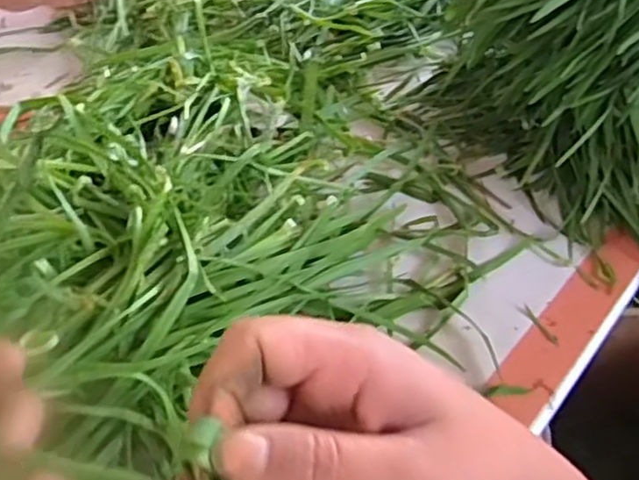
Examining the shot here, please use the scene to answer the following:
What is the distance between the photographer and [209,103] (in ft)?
1.735

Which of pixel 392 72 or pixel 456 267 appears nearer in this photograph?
pixel 456 267

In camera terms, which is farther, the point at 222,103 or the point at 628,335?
the point at 628,335

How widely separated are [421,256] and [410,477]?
291mm

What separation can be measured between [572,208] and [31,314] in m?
0.366

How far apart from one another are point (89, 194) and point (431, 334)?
235 millimetres

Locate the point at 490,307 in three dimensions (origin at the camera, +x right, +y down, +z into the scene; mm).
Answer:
(114, 42, 455)

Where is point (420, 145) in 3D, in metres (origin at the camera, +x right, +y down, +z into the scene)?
(0.086, -0.081, 0.566)

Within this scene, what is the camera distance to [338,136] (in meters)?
0.557

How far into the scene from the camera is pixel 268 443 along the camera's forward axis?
8.33 inches

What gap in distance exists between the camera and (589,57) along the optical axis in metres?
0.468

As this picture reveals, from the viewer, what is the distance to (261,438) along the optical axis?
0.699ft

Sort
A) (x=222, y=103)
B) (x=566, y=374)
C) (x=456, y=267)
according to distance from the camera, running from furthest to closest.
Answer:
(x=222, y=103), (x=456, y=267), (x=566, y=374)

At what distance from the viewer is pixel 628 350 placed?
996 mm

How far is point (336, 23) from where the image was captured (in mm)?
682

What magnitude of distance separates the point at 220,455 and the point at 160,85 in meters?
0.370

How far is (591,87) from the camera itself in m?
0.482

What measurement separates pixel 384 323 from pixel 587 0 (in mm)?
261

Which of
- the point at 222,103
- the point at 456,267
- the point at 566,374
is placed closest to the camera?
the point at 566,374

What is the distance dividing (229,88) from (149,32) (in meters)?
0.193

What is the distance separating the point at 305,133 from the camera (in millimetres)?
558

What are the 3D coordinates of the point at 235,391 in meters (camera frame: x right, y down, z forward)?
(-0.024, 0.044, 0.221)

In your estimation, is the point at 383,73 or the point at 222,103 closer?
the point at 222,103
